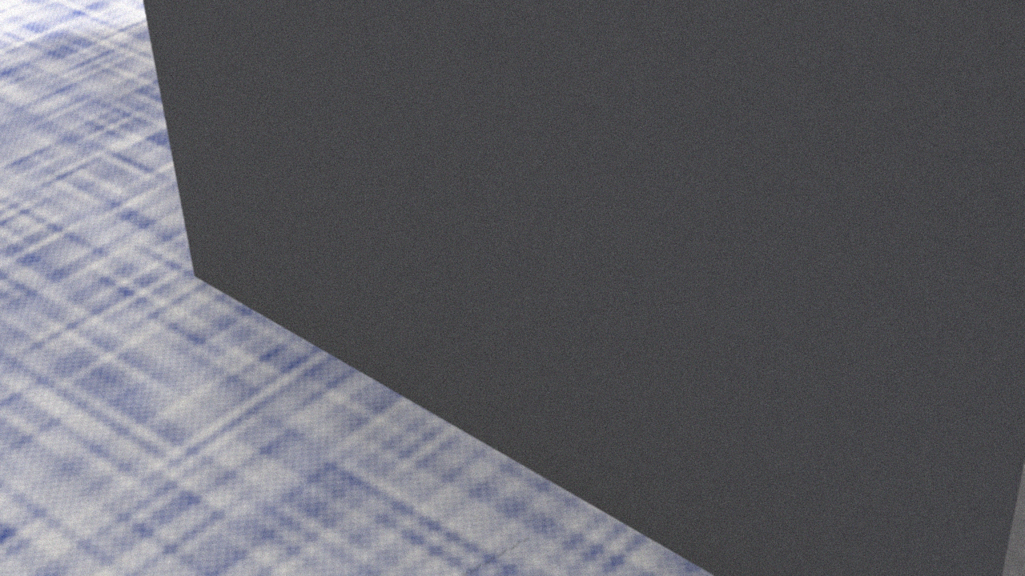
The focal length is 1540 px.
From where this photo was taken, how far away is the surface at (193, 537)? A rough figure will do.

around 37cm

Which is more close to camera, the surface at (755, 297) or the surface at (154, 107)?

the surface at (755, 297)

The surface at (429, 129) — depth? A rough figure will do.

around 35cm

